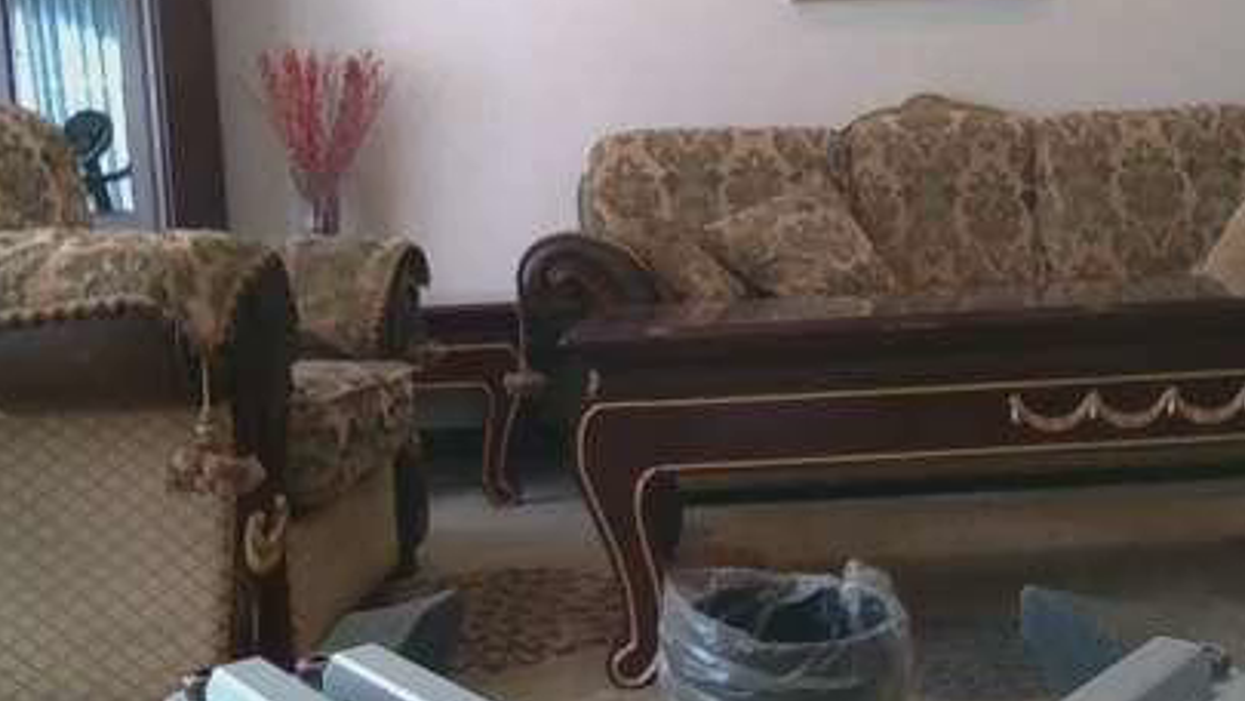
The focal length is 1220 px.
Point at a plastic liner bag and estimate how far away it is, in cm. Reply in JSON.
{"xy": [763, 671], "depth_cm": 105.1}
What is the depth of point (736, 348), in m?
1.652
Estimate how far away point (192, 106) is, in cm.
350.1
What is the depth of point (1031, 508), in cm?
268.4
